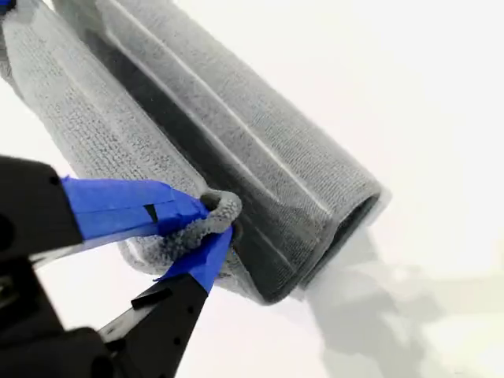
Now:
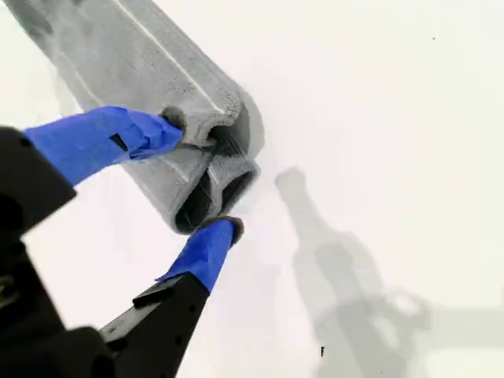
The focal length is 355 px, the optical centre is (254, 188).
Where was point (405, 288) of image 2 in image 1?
out of view
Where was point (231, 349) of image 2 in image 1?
out of view
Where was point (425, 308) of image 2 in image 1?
out of view
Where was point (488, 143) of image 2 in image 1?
out of view
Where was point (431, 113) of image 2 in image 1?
out of view
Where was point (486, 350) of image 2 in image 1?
out of view
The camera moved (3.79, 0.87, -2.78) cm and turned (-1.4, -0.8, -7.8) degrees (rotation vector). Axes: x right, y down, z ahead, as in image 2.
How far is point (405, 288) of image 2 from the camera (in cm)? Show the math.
In image 1: out of view, so can't triangulate
Estimated depth ≈ 16.6 cm
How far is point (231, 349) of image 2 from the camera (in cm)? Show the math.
In image 1: out of view, so can't triangulate
Estimated depth ≈ 23.6 cm
